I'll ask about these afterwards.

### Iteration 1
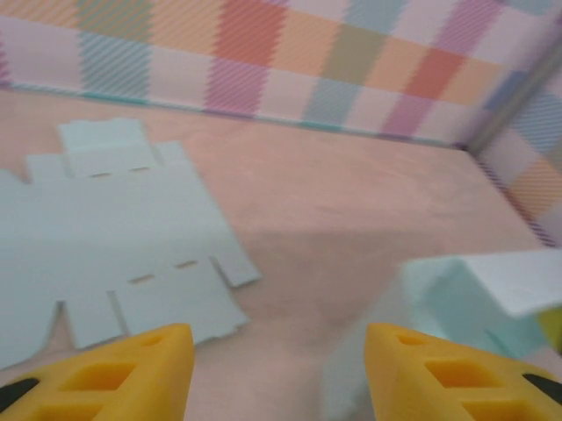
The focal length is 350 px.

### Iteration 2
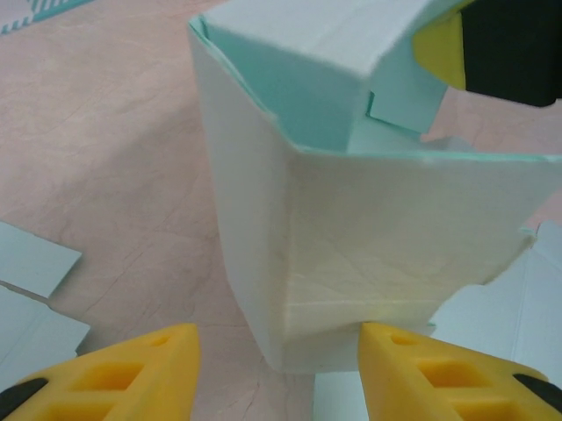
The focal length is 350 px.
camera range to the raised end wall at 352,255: 68 mm
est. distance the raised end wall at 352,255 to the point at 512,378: 36 mm
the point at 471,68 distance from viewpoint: 154 mm
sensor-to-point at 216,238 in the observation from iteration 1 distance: 388 mm
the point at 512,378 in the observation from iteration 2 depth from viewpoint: 62 mm
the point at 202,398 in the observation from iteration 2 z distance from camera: 202 mm
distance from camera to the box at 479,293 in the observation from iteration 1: 184 mm
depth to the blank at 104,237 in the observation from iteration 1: 347 mm
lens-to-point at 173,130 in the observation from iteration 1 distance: 488 mm
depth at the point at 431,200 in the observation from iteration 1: 573 mm
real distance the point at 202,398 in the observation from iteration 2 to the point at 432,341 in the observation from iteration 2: 169 mm
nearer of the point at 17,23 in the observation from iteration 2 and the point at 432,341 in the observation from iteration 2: The point at 432,341 in the observation from iteration 2
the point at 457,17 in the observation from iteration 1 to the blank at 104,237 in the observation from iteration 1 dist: 606 mm
